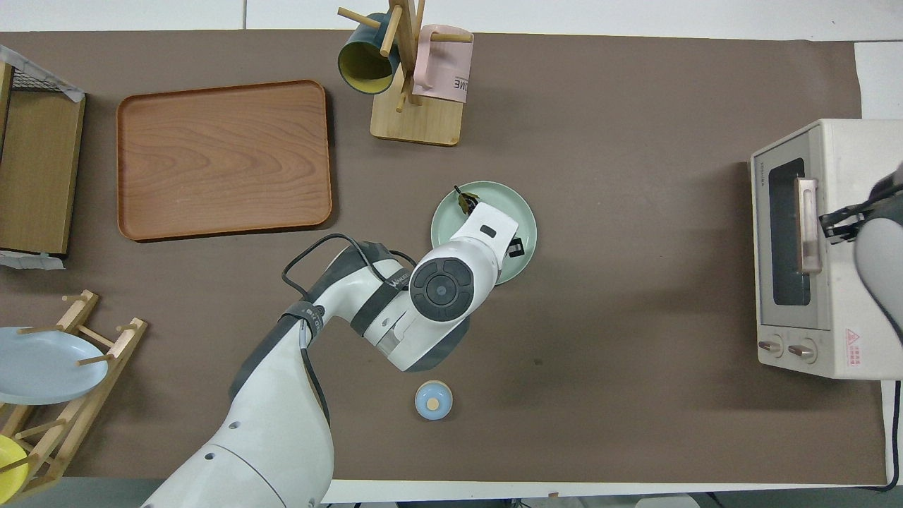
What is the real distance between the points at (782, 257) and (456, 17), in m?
0.714
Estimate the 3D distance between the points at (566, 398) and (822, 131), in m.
0.552
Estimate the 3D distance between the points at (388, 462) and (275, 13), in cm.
82.8
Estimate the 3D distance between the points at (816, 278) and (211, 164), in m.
0.975
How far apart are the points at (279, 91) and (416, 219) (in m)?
0.341
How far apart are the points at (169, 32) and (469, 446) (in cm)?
91.7
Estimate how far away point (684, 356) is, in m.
0.842
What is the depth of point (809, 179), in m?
0.679
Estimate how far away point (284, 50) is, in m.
0.882
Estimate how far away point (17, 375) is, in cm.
69.9
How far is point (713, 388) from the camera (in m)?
0.838
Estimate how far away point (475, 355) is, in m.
0.838
